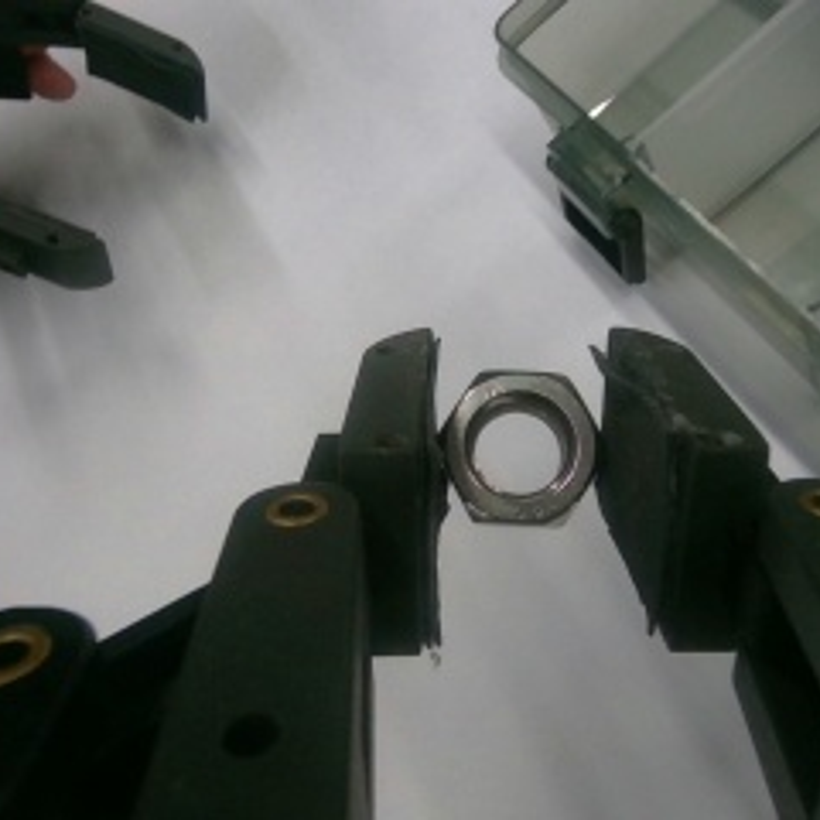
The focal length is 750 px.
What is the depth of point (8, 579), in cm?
24.4
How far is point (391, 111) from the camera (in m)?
0.228
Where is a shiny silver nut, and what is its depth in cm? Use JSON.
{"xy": [531, 394], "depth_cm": 9.7}
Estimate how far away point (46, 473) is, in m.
0.251
